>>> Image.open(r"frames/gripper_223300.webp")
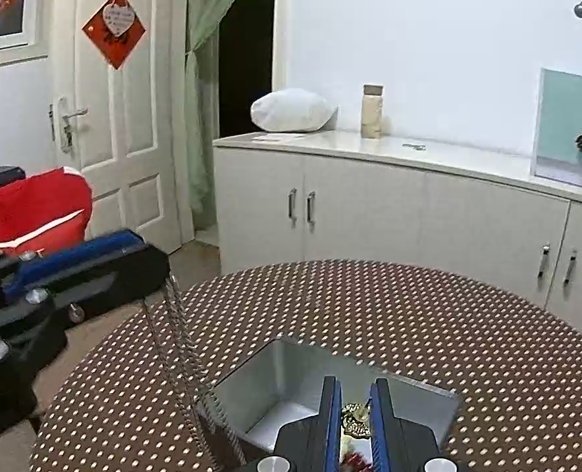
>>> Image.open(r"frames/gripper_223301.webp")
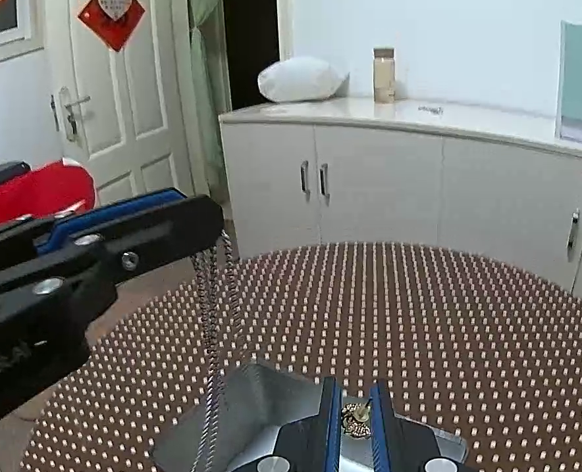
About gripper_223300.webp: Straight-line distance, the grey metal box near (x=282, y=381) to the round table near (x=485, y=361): 0.199 m.
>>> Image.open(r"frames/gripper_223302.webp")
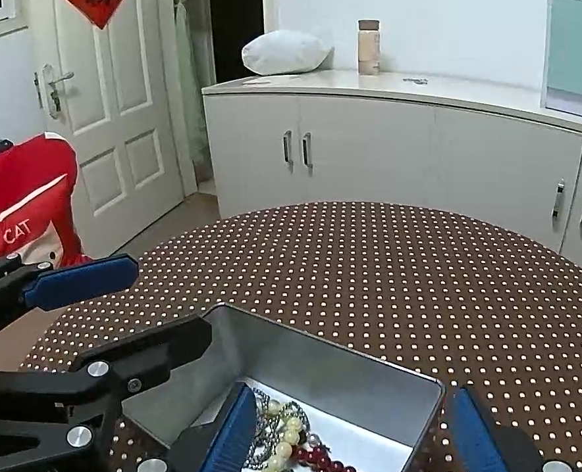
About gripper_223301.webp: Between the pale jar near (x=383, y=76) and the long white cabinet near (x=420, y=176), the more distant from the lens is the pale jar.
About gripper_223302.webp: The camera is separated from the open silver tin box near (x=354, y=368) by 0.196 m.
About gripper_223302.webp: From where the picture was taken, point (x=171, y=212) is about 2.361 m away.
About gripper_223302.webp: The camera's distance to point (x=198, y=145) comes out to 2.499 m.
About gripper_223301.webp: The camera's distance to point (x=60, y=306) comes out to 0.073 m.
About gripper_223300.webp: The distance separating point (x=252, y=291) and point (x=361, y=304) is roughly 0.134 m.
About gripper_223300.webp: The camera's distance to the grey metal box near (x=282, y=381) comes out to 0.304 m.
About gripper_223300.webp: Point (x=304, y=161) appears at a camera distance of 1.215 m.
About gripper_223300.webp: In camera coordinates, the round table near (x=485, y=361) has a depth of 0.345 m.
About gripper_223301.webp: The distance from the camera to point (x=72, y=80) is 1.563 m.
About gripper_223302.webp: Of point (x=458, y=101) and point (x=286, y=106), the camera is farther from point (x=286, y=106).
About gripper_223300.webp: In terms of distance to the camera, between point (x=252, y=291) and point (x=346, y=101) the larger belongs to point (x=346, y=101).
